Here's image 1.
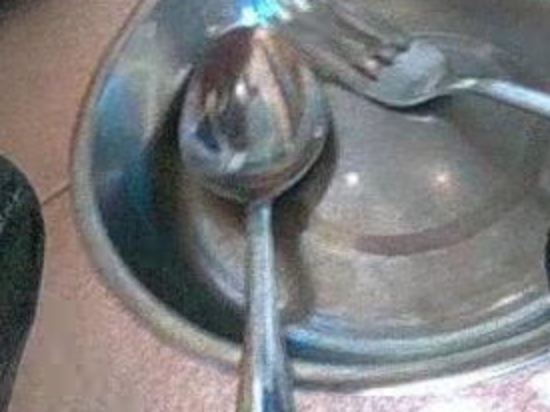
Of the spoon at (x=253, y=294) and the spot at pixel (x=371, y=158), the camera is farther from the spot at pixel (x=371, y=158).
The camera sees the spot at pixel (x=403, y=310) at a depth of 0.18 metres.
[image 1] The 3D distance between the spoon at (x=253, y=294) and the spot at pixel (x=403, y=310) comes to 0.04 metres.
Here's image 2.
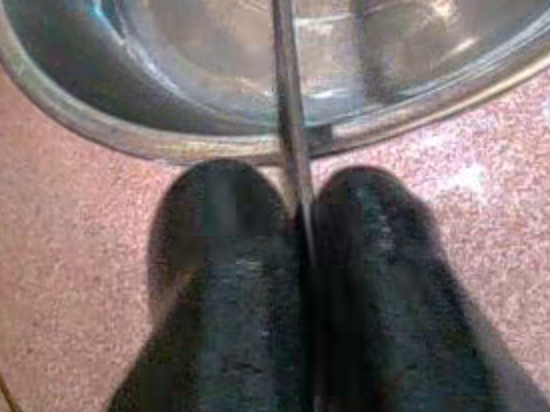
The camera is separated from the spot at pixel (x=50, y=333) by 0.17 metres.
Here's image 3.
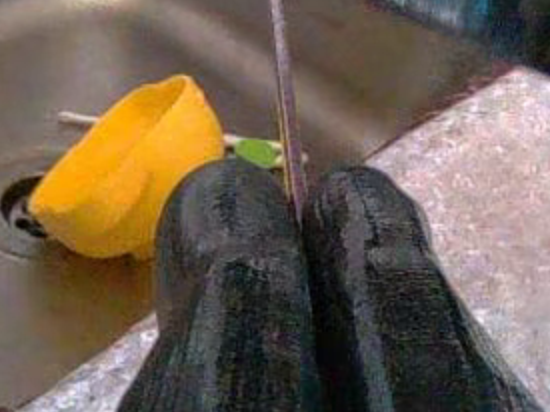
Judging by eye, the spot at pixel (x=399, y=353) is 0.07 metres from the camera.
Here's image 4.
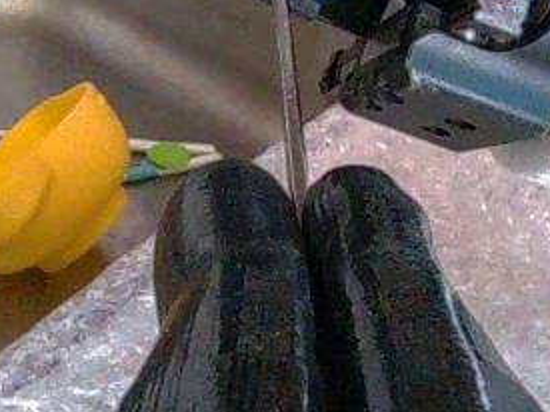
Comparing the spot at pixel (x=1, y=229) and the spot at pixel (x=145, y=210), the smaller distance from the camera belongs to the spot at pixel (x=1, y=229).
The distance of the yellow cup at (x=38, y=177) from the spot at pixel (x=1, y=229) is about 0.03 metres.
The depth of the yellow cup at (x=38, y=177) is 0.37 metres.
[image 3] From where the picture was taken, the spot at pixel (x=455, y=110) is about 0.28 metres away.
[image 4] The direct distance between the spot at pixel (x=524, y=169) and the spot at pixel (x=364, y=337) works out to 0.09 metres.
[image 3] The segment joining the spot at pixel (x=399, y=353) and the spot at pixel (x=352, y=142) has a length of 0.46 metres.
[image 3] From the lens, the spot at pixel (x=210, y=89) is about 0.54 metres away.
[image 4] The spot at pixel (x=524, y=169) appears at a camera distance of 0.15 metres.
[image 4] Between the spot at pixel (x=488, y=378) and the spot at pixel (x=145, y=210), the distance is 0.41 metres.
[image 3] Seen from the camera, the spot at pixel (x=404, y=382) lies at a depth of 0.06 metres.
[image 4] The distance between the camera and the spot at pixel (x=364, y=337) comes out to 0.07 metres.
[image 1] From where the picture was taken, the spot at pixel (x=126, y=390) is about 0.20 metres away.
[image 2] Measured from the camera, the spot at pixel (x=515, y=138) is 0.14 metres away.
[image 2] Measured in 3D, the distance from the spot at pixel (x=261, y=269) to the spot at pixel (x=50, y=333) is 0.11 metres.
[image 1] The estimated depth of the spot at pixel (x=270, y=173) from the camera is 0.21 metres.
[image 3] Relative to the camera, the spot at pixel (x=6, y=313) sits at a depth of 0.39 metres.
